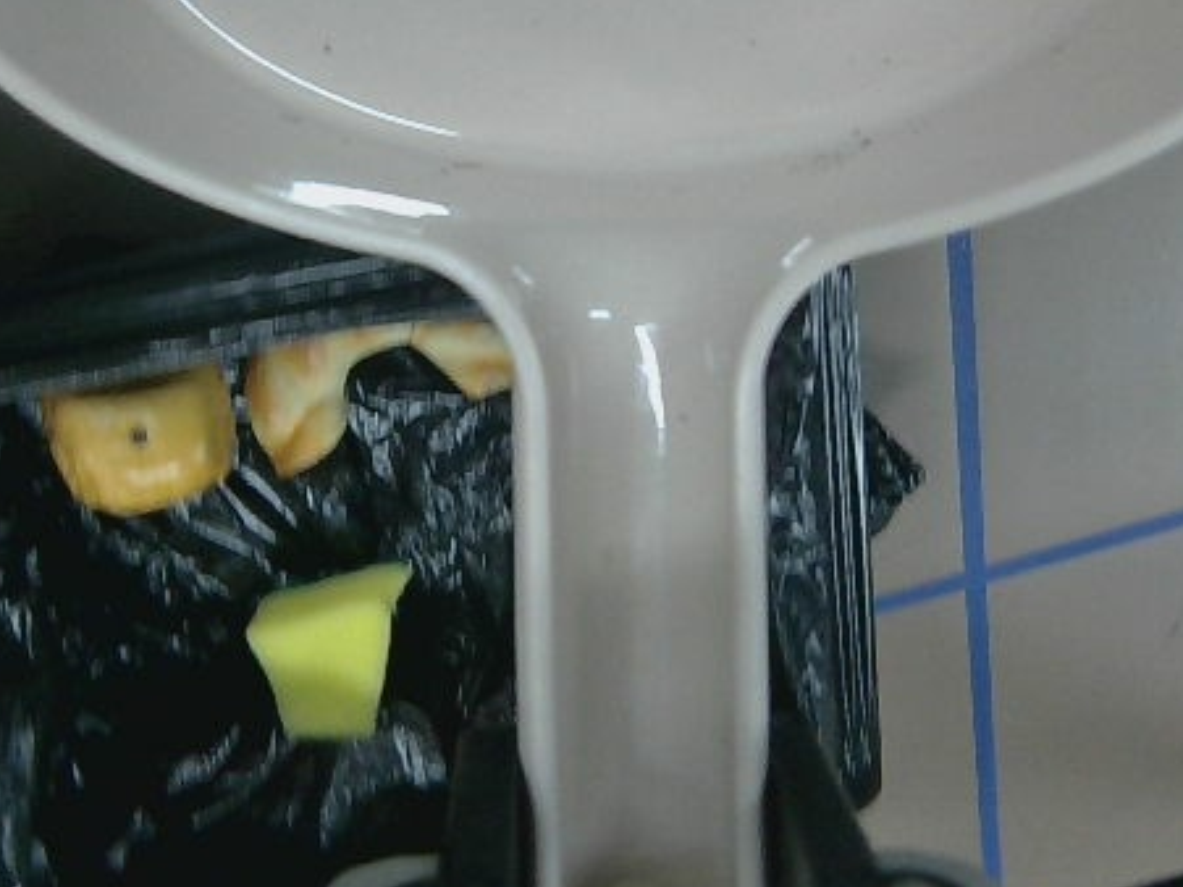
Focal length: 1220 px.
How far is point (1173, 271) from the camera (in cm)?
50.5
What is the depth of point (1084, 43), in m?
0.187
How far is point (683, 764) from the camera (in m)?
0.145
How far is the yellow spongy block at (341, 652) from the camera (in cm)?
45.5
